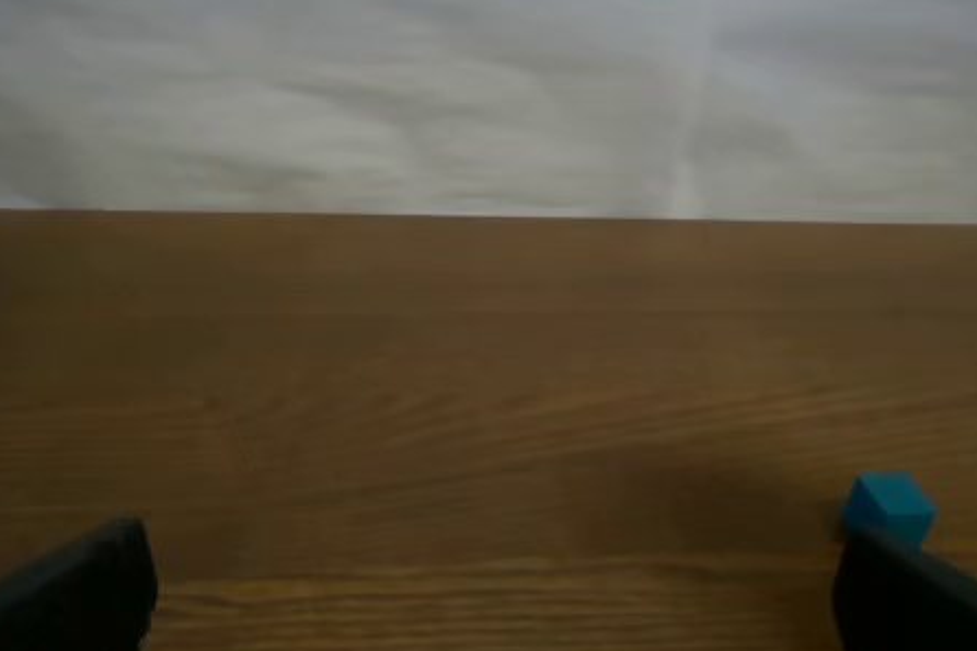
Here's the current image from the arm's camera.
> In a straight line, how far is the small blue cube from the fingertips in inches? Number only.
11.6
